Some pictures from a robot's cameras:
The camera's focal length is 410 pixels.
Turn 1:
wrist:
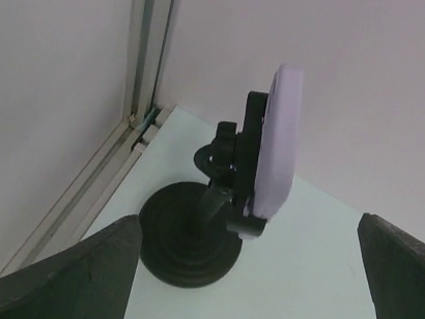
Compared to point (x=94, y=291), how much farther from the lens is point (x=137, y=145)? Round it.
~37 cm

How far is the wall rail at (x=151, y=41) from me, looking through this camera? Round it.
~40 cm

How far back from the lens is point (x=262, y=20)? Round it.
~34 cm

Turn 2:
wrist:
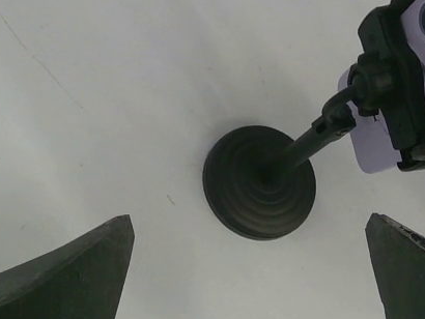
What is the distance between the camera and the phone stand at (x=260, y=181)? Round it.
~37 cm

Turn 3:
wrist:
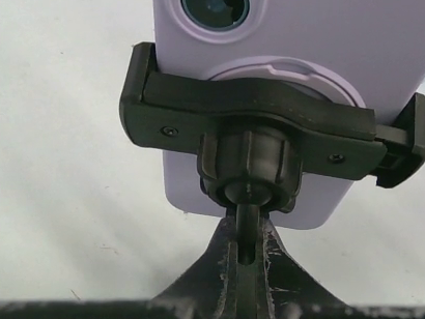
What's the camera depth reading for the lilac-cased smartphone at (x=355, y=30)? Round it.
~10 cm

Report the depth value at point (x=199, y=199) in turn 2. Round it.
~37 cm

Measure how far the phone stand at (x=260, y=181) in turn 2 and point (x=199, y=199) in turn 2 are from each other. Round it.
~6 cm

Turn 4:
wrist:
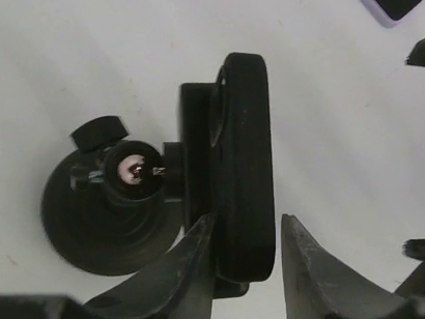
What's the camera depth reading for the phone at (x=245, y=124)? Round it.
~13 cm

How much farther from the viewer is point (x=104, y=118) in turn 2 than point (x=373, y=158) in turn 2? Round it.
~15 cm

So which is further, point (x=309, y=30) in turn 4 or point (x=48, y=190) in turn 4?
point (x=309, y=30) in turn 4

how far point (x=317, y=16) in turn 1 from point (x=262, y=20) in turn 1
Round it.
~5 cm

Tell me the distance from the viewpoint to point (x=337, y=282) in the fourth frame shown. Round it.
~8 cm

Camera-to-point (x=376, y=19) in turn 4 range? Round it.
~45 cm

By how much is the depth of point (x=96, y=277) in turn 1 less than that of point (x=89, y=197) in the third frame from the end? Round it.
24 cm

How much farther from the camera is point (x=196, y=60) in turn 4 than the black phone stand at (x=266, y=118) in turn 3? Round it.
29 cm

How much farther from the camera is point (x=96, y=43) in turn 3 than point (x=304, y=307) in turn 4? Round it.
37 cm

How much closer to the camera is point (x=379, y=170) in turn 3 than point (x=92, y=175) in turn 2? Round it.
23 cm

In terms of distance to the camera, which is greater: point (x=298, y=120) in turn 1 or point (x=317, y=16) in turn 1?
point (x=317, y=16) in turn 1

